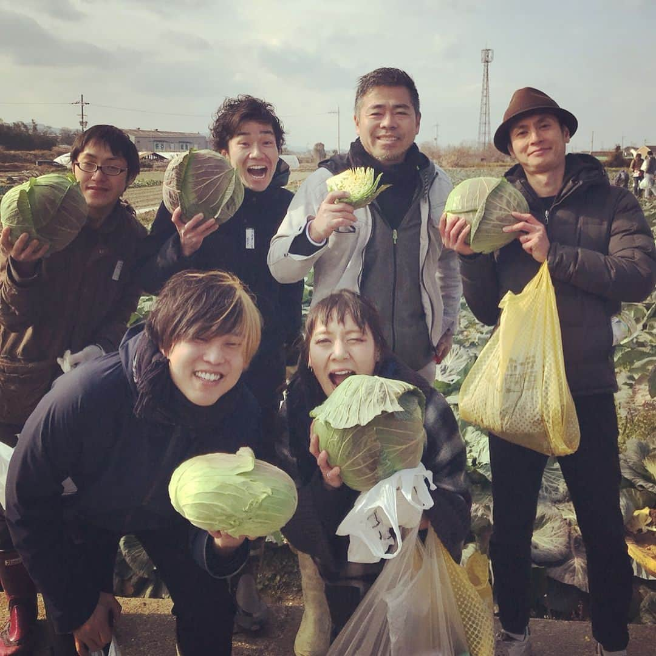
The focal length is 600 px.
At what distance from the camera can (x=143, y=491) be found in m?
2.01

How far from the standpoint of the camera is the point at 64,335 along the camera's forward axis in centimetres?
241

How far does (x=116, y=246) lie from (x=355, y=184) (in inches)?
40.4

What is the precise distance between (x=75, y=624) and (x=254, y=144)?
2023 mm

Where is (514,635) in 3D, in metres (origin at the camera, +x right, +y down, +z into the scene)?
(0.76, 1.25, 2.42)

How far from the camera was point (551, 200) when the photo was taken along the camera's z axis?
2.33 metres

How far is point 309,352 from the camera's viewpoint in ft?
7.29

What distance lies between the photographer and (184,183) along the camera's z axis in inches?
93.7

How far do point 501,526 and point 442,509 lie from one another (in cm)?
45

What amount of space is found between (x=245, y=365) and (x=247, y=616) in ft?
4.38

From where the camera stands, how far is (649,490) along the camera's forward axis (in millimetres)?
3381

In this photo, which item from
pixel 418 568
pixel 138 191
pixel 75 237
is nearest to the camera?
pixel 418 568

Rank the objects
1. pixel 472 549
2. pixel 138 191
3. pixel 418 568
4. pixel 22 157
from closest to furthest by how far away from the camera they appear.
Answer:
pixel 418 568 < pixel 472 549 < pixel 22 157 < pixel 138 191

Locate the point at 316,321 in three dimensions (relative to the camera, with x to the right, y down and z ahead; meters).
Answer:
(-0.04, -0.03, 2.20)

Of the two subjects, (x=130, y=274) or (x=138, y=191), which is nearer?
(x=130, y=274)

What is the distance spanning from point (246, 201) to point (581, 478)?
1840 mm

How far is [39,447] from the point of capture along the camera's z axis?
1.87 m

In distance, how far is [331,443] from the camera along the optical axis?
6.08 ft

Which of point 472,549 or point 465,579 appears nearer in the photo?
point 465,579

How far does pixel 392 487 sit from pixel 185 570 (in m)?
0.91

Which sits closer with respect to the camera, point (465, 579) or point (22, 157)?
point (465, 579)

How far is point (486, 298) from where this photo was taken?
243cm

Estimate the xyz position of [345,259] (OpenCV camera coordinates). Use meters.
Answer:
(0.08, -0.30, 2.66)
